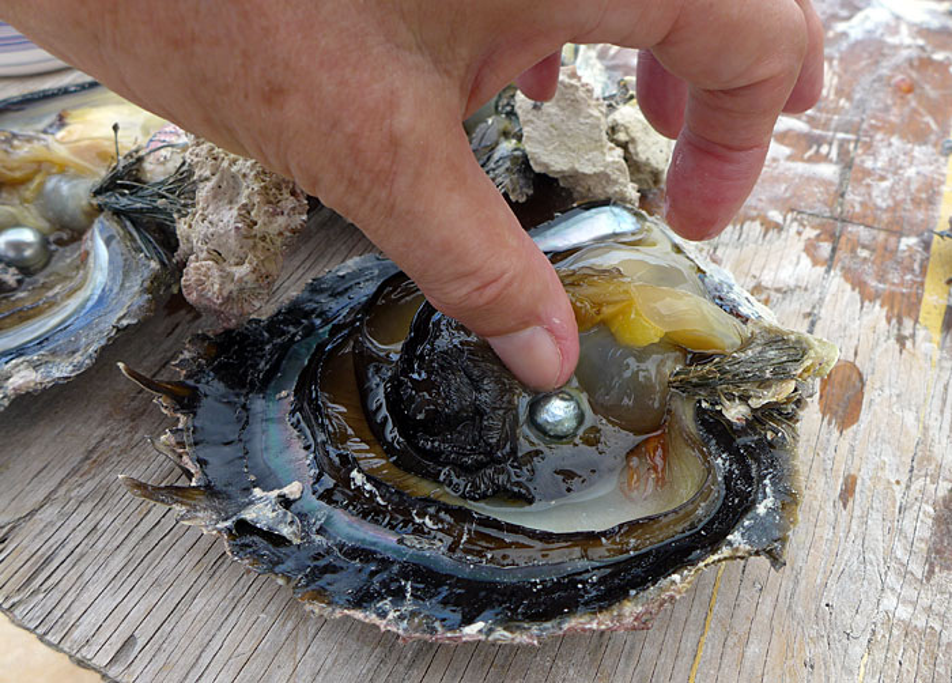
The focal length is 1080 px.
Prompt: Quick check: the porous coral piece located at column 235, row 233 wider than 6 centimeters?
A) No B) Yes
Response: A) No

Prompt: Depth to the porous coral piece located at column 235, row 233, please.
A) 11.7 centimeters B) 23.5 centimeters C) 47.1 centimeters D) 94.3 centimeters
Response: B) 23.5 centimeters

